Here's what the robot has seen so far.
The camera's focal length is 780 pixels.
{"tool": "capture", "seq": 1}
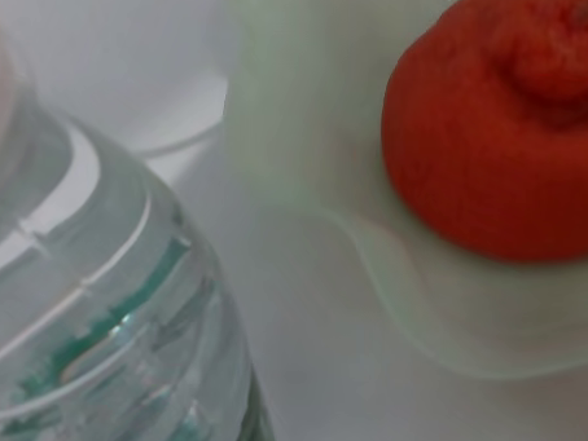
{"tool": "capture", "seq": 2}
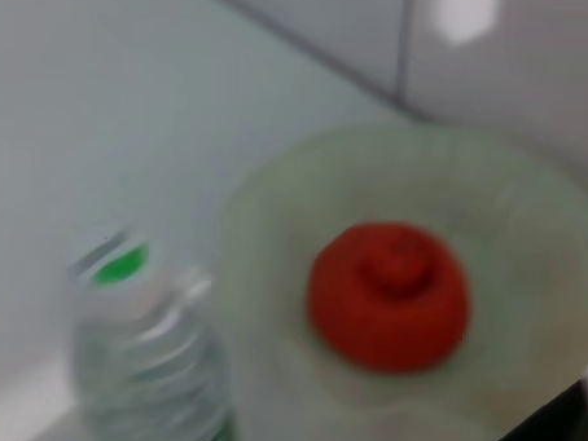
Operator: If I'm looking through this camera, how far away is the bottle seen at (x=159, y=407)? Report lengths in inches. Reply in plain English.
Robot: Seen from the camera, the bottle seen at (x=159, y=407) lies at a depth of 11.1 inches.
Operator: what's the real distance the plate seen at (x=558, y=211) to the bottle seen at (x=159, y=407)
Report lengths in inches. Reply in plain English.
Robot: Going straight from the plate seen at (x=558, y=211) to the bottle seen at (x=159, y=407) covers 10.5 inches.
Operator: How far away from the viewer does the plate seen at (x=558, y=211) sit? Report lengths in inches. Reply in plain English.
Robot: The estimated depth of the plate seen at (x=558, y=211) from the camera is 17.6 inches.
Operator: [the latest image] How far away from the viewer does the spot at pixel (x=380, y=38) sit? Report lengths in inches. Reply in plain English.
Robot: Looking through the camera, the spot at pixel (x=380, y=38) is about 22.4 inches away.
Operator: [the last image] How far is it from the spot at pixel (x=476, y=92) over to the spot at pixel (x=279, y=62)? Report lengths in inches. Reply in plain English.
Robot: Going straight from the spot at pixel (x=476, y=92) to the spot at pixel (x=279, y=62) covers 6.5 inches.
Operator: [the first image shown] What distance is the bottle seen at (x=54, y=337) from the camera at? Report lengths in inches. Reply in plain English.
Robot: Along the camera's viewing axis, the bottle seen at (x=54, y=337) is 3.7 inches out.
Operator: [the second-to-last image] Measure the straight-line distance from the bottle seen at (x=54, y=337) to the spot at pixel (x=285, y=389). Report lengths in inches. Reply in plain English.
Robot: The segment joining the bottle seen at (x=54, y=337) and the spot at pixel (x=285, y=389) has a length of 5.5 inches.
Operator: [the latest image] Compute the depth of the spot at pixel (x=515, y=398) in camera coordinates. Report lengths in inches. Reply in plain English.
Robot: The distance between the lens and the spot at pixel (x=515, y=398) is 16.2 inches.
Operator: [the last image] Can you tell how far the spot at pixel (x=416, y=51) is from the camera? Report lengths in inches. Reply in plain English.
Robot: The z-distance from the camera to the spot at pixel (x=416, y=51) is 21.5 inches.
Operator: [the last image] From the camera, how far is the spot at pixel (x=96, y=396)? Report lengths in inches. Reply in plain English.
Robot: From the lens, the spot at pixel (x=96, y=396) is about 11.1 inches away.
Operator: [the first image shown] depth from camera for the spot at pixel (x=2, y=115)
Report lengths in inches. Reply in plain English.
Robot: The distance from the camera to the spot at pixel (x=2, y=115) is 3.1 inches.
